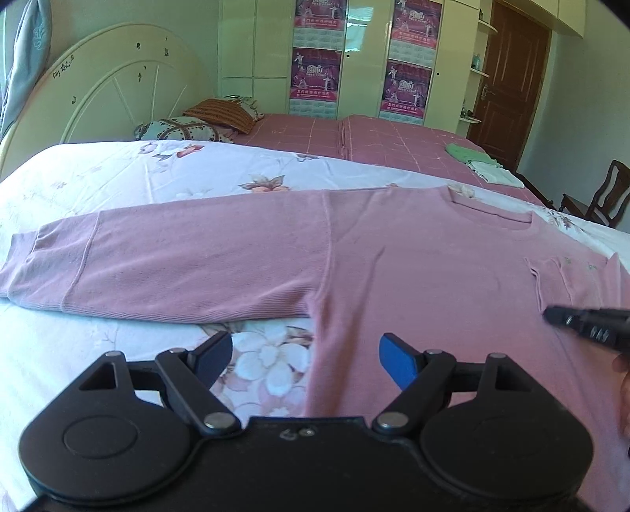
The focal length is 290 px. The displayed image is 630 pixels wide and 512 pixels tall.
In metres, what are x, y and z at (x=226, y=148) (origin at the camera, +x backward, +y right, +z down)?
(-0.431, -0.130, -0.191)

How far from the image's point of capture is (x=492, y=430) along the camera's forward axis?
0.164 ft

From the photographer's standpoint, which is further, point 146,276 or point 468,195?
point 468,195

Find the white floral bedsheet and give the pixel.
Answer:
(118, 173)

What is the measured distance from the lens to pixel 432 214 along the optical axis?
0.348 metres

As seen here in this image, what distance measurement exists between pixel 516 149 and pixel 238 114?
2.988 m

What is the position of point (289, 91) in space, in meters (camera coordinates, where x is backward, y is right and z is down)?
(-2.018, -0.149, -1.396)

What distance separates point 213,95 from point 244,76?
334 millimetres

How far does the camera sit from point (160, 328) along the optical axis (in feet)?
0.655

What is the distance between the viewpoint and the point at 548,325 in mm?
222

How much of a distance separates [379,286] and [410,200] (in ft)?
0.576

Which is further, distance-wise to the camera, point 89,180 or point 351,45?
point 351,45

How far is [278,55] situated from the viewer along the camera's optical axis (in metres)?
1.814

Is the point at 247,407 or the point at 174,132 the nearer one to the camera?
the point at 247,407

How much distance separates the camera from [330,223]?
30.8 cm

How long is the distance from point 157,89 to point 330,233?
139.0 cm

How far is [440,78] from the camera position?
1.843m

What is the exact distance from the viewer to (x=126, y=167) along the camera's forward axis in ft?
1.193
